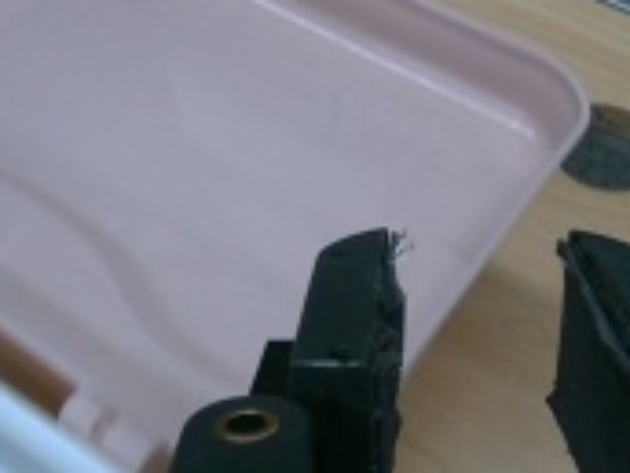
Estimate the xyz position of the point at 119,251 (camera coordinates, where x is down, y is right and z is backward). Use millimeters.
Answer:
(4, -49, -212)

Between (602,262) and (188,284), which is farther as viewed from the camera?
(188,284)

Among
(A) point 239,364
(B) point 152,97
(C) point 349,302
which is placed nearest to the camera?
(C) point 349,302

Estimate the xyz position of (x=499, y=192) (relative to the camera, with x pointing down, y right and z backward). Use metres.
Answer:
(-0.012, 0.053, -0.222)

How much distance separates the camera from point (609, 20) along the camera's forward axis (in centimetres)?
38.2

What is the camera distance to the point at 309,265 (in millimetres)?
209

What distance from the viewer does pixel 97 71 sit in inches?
10.11

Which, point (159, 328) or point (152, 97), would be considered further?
point (152, 97)

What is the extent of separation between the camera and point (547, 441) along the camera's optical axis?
0.269 m

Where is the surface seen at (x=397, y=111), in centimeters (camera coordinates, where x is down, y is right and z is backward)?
(-3.8, 2.6, -24.4)

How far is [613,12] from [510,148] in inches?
7.70

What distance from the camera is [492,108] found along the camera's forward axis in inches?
9.58

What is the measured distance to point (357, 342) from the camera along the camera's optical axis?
0.076 metres

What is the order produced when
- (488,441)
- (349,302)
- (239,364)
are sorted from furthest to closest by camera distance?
(488,441), (239,364), (349,302)

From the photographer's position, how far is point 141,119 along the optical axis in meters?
0.244

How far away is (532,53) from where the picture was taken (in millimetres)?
234

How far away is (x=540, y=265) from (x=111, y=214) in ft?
0.552

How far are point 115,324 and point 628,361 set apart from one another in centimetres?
14.3

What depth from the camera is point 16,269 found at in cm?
20.7

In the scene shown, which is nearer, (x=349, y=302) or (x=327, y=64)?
(x=349, y=302)

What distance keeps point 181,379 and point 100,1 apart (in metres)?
0.150

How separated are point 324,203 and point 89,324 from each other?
2.71 inches

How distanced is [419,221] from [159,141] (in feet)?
0.262
